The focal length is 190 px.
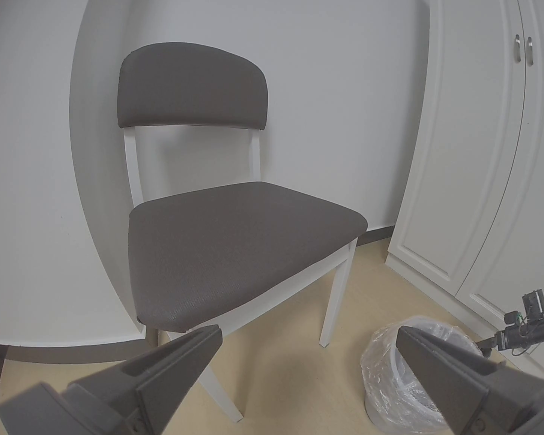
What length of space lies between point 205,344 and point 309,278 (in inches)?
9.68

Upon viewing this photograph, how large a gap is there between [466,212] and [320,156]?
0.616 m

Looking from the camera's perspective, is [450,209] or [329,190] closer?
[450,209]

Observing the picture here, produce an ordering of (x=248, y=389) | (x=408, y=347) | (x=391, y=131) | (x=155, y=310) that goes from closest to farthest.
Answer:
(x=408, y=347)
(x=155, y=310)
(x=248, y=389)
(x=391, y=131)

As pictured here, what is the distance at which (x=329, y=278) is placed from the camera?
0.830 m

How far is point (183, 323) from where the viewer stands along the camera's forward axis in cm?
15.1

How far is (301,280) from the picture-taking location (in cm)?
28.6

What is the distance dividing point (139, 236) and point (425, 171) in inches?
36.45

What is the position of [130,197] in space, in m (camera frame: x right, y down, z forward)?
(-0.445, -0.070, 0.554)

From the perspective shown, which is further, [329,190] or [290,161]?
[329,190]

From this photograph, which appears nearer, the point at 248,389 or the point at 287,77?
the point at 248,389

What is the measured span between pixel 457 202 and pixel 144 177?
108.8 centimetres

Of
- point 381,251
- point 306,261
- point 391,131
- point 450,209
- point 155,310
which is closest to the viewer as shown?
point 155,310

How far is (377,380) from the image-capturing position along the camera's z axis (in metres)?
0.247

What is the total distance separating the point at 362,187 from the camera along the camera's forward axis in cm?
92.7

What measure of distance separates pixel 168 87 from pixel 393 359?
2.343ft

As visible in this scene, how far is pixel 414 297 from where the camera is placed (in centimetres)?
66.9

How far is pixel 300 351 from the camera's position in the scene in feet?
1.657

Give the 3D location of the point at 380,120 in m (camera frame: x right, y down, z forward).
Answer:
(0.509, -0.489, 0.805)

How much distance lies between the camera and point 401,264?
2.642ft

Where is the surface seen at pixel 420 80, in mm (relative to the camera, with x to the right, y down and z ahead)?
(794, -819, 776)

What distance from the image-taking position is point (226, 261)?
0.695 ft

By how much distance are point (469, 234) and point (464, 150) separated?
0.313 meters
